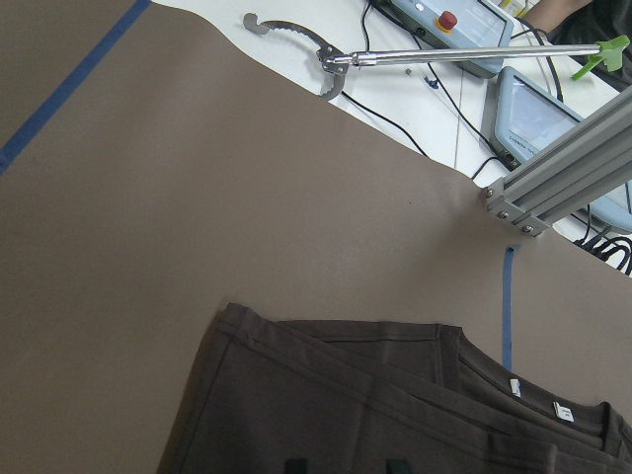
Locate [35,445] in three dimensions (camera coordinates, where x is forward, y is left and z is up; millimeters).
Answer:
(225, 139, -102)

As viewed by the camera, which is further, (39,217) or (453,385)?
(453,385)

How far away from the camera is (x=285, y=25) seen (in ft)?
1.976

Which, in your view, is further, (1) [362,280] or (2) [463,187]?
(2) [463,187]

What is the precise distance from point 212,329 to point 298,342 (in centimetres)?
5.9

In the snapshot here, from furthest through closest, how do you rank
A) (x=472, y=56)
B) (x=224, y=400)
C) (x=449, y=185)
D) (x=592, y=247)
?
(x=472, y=56) → (x=592, y=247) → (x=449, y=185) → (x=224, y=400)

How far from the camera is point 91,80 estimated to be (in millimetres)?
332

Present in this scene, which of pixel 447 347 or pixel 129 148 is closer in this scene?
pixel 129 148

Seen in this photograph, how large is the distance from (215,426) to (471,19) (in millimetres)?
815

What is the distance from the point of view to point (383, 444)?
30.5cm

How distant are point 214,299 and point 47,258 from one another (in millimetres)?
100

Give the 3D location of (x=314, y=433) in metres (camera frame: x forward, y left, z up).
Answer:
(0.288, 0.001, -0.121)

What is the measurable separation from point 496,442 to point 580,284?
0.738 feet

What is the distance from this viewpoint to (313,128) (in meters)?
0.411

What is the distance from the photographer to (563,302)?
0.456 meters

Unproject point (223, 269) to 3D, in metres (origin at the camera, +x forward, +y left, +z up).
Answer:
(0.312, 0.063, -0.020)

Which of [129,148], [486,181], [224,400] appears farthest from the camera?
[486,181]

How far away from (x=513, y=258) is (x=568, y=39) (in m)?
1.140

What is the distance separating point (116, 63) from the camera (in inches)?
13.73

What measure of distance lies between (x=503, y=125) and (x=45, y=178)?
24.99 inches

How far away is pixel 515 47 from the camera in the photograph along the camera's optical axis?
2.511 feet

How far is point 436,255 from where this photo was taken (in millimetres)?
408

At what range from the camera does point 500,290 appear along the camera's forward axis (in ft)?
1.388
